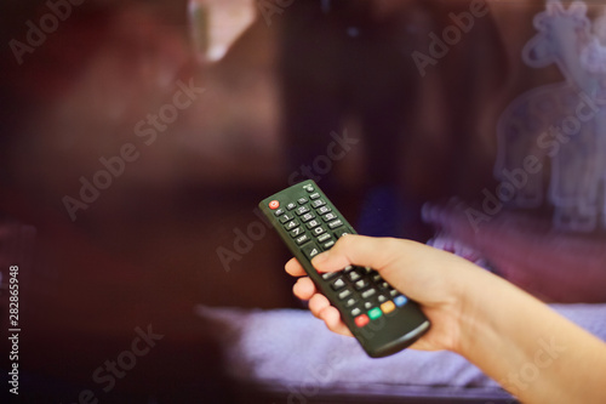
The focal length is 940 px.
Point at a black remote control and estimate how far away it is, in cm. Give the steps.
Pixel: (349, 284)
Edges: (280, 192), (405, 347)
Size in pixels = √((405 − 280)² + (347 − 192)²) = 199 px
Physical size ≈ 15.5 cm
Distance = focal length × physical size / size in pixels = 940 × 15.5 / 199 = 73.2 cm
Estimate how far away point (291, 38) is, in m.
0.780
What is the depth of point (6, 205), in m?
0.778
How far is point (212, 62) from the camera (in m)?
0.782
